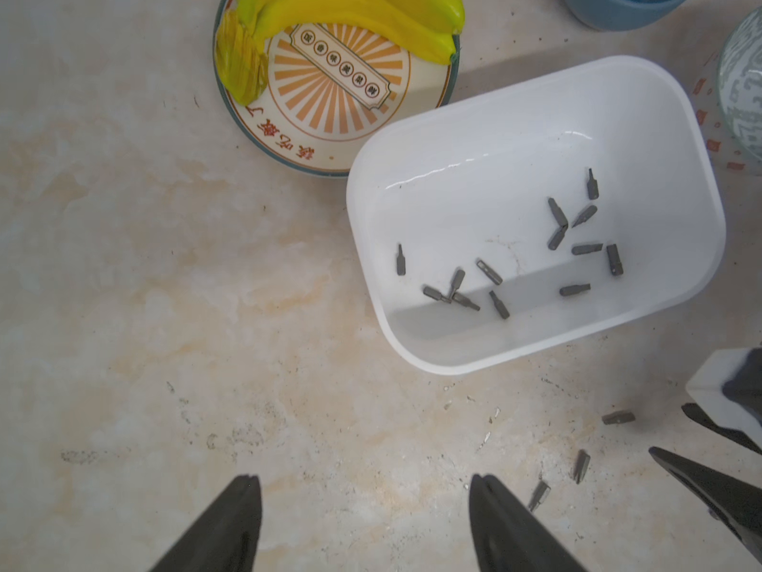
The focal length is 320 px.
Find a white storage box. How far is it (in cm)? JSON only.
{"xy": [482, 162], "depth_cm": 27.4}
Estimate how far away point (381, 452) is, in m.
0.27
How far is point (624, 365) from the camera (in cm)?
27.1
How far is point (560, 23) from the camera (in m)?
0.28
